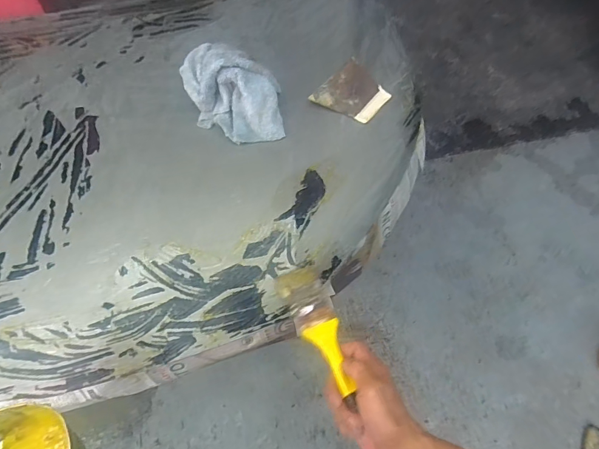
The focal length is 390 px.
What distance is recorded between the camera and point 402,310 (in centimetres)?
145.0

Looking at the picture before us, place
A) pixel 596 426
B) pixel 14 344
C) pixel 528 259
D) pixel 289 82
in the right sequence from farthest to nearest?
pixel 528 259 > pixel 596 426 > pixel 289 82 > pixel 14 344

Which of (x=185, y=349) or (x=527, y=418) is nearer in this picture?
(x=185, y=349)

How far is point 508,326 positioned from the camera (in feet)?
4.602

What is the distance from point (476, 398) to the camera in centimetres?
128.2

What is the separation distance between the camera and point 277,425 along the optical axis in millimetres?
1249

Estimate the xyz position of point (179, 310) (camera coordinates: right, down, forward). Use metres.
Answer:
(-0.154, 0.110, 0.497)

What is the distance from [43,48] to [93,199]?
418 mm

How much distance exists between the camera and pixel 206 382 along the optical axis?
4.343 ft

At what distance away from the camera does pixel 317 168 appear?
0.590m

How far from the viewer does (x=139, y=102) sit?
651mm

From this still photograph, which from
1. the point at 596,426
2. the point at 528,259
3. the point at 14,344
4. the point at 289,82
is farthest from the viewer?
the point at 528,259

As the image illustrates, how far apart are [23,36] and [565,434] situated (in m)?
1.789

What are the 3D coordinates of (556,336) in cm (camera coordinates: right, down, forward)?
(92.0, 40.0, 139.1)

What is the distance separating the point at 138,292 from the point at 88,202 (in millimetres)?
158

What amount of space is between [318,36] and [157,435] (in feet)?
4.158

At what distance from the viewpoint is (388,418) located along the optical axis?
1.264ft

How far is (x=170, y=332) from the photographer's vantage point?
19.49 inches

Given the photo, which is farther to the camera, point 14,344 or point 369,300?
point 369,300

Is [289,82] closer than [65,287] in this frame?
No

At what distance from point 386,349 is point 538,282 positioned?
661mm

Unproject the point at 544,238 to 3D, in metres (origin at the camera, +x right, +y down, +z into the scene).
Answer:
(0.993, 0.057, 1.576)

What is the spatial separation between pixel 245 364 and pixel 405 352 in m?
0.565
